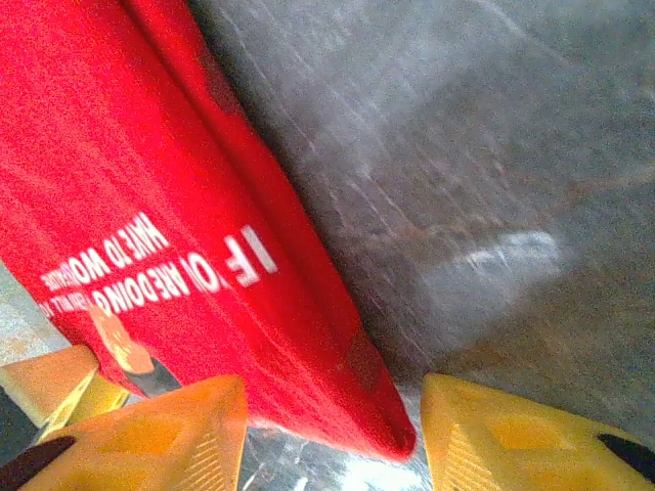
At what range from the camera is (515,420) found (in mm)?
70

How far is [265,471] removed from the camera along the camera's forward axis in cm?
23.3

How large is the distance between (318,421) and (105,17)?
3.76 inches

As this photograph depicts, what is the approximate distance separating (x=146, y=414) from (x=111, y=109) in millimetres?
54

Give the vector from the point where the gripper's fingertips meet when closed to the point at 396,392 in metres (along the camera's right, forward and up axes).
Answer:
(0.015, 0.002, -0.001)

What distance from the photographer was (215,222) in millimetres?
72

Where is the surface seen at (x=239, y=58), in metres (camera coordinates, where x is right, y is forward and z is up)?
(-0.016, 0.071, 0.033)

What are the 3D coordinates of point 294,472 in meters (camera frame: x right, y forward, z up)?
(-0.019, 0.199, -0.115)

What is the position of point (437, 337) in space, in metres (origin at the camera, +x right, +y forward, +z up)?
(0.022, 0.082, -0.019)

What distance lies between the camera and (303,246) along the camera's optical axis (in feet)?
0.263

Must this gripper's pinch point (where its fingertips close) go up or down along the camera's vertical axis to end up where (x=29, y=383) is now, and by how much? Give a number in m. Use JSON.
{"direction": "down", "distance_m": 0.031}

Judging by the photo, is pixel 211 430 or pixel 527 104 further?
pixel 211 430

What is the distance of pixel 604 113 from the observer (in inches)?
1.76

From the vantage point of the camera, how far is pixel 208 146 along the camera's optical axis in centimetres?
7.0

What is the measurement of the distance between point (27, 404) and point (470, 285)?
0.210 meters

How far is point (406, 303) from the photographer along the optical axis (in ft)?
0.268

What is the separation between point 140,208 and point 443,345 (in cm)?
7.5

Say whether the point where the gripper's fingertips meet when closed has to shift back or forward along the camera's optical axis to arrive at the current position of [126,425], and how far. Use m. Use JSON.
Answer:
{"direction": "back", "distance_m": 0.024}

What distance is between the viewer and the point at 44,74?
0.082 meters

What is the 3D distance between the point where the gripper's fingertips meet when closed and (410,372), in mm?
19

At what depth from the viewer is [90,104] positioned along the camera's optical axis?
0.076 metres

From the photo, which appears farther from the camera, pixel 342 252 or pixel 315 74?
pixel 342 252

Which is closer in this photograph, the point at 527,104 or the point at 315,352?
the point at 527,104

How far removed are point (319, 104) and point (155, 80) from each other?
2.8 cm
